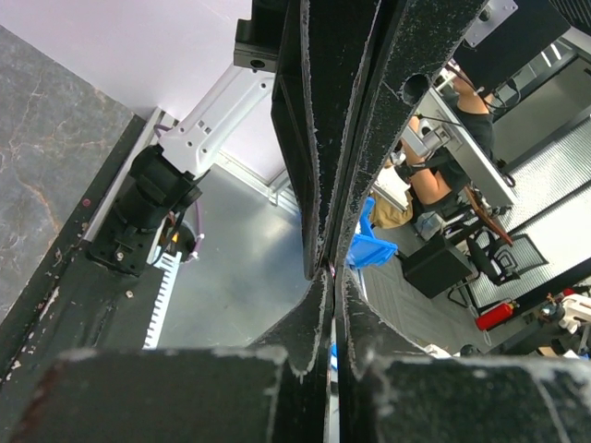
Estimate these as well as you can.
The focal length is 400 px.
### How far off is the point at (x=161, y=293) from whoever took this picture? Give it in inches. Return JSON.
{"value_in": 22.2}

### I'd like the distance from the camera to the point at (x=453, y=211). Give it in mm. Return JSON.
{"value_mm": 4058}

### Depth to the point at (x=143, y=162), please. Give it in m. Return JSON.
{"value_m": 0.512}

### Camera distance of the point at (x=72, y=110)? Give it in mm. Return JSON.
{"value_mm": 665}

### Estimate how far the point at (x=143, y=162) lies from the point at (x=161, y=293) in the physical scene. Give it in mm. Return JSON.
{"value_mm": 177}

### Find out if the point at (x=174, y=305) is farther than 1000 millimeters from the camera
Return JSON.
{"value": false}

